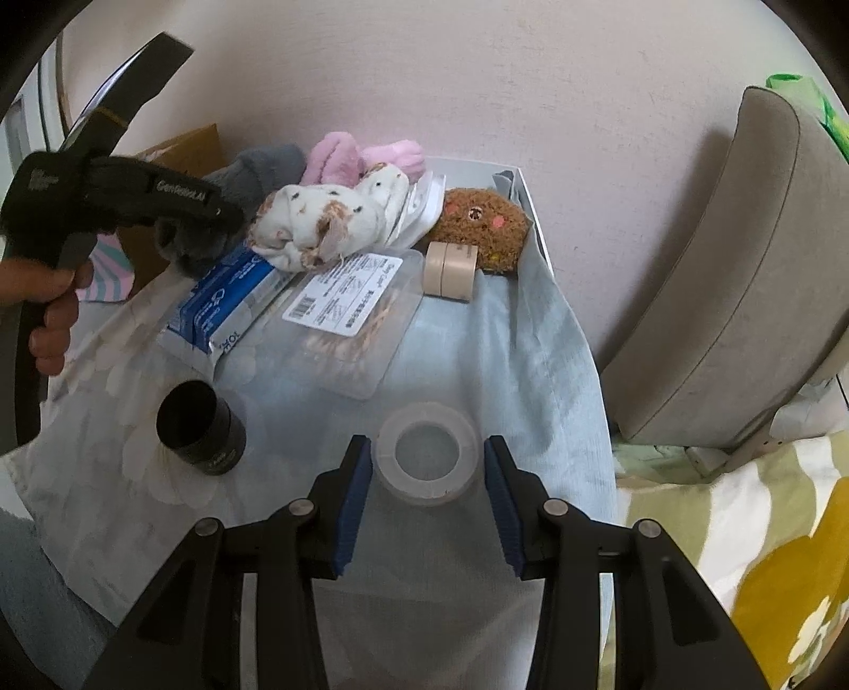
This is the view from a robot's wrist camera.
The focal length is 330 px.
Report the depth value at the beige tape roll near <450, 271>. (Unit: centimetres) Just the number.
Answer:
19.0
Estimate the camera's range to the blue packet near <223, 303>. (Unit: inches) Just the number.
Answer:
6.3
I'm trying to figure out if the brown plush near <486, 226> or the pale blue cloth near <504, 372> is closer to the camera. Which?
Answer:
pale blue cloth
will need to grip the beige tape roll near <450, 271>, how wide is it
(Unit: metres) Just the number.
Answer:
0.031
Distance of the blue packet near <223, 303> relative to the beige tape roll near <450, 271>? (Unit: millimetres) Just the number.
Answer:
136
